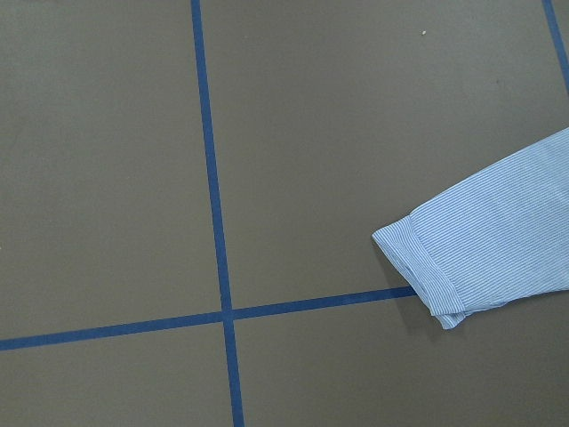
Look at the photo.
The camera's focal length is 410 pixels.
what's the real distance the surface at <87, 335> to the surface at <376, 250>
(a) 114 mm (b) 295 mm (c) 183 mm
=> (b)
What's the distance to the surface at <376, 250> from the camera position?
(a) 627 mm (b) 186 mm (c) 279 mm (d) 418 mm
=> (d)
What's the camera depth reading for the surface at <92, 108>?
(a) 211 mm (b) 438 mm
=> (b)
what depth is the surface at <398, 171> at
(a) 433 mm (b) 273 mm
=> (a)
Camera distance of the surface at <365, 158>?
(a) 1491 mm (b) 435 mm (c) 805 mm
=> (b)
